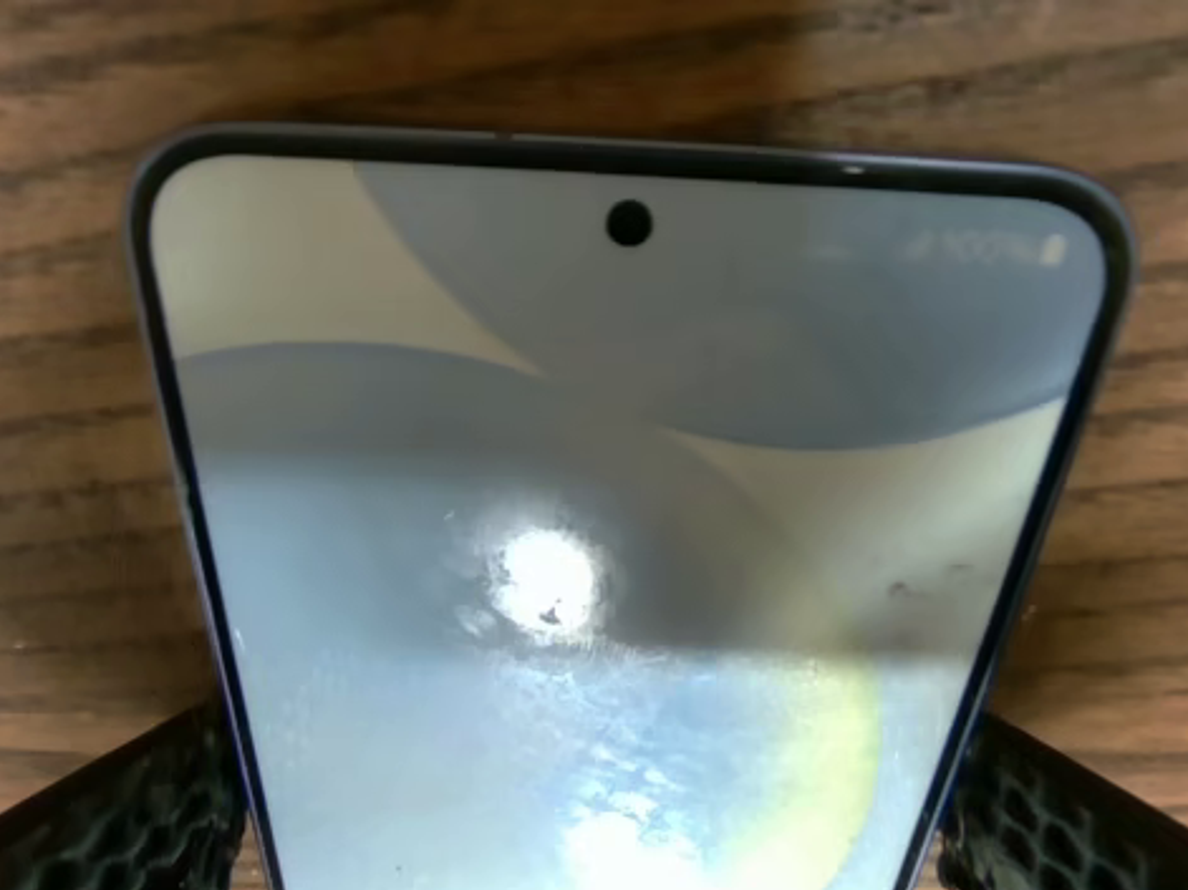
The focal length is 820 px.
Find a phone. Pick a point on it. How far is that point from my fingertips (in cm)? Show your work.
Where the fingertips would meet: at (588, 746), depth ≈ 9.5 cm
Phone: at (626, 402), depth ≈ 6.9 cm
Ahead = object depth - fingertip depth = 6.9 - 9.5 = -2.6 cm
Right of the fingertips ≈ 0.3 cm
Down from the fingertips ≈ -3.8 cm
Distance = √(ahead² + right² + down²) = √((-2.6)² + 0.3² + (-3.8)²) = 4.6 cm
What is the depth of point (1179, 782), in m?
0.10
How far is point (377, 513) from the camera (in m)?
0.07
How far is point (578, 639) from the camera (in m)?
0.08
